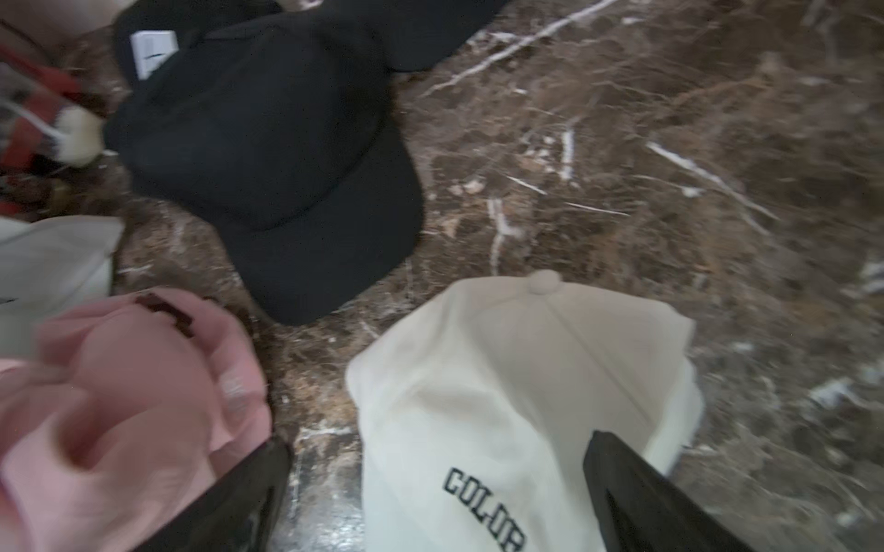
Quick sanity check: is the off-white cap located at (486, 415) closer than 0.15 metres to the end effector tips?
Yep
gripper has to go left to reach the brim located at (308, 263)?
Yep
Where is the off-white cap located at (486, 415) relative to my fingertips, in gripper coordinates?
0.024 metres right / 0.050 metres down / 0.055 metres forward
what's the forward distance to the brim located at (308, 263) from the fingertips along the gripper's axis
0.154 metres
